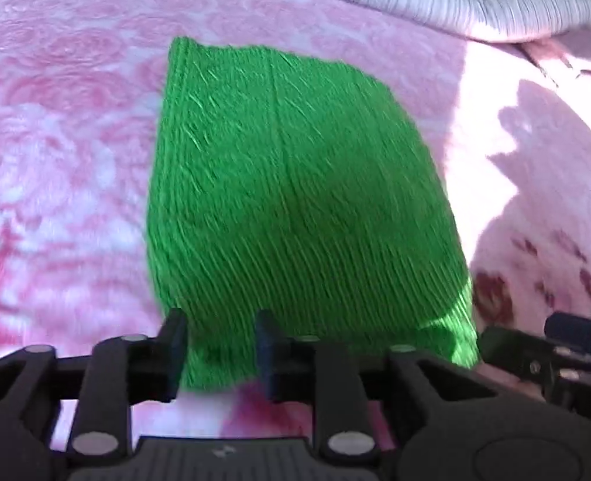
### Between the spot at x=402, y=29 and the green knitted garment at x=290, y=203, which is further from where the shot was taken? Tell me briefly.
It would be the spot at x=402, y=29.

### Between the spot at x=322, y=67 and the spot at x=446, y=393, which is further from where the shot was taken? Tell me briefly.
It would be the spot at x=322, y=67.

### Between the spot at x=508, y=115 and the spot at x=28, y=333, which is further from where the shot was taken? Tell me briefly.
It would be the spot at x=508, y=115.

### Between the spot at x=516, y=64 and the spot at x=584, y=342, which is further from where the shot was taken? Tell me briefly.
It would be the spot at x=516, y=64.

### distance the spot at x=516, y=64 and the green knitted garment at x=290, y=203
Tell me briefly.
Around 84 cm.

